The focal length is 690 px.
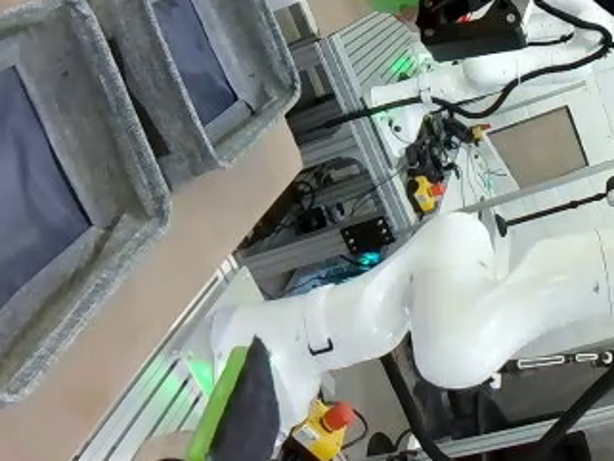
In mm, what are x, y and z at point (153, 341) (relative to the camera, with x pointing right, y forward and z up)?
(-149, 655, -107)

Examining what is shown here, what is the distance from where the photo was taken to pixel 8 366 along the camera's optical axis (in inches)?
17.87

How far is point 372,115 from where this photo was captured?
1931 millimetres

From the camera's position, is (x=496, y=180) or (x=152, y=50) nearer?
(x=152, y=50)

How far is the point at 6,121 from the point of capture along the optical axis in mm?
539

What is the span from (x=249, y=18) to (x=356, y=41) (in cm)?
122.8

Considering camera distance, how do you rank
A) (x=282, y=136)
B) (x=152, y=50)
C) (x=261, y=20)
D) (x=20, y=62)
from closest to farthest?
1. (x=20, y=62)
2. (x=152, y=50)
3. (x=261, y=20)
4. (x=282, y=136)

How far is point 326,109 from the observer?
6.764ft

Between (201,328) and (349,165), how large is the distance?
130.6cm

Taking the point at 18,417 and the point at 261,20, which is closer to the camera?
the point at 18,417

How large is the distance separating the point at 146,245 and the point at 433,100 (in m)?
1.504

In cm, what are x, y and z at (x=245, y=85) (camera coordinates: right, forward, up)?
(-8.5, 92.1, 19.3)

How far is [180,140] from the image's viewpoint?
2.243ft

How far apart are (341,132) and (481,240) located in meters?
1.139

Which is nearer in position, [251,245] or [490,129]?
[251,245]

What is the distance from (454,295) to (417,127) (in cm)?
136.9

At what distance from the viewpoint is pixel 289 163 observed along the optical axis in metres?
1.025

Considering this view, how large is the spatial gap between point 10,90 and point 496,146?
2.411 m

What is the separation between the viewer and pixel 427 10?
1.300ft

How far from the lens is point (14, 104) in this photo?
0.552m

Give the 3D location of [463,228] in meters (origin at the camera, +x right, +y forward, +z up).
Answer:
(0.202, 0.885, 0.001)

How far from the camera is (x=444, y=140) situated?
2328mm

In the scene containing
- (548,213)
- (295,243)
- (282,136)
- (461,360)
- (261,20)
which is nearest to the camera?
(461,360)
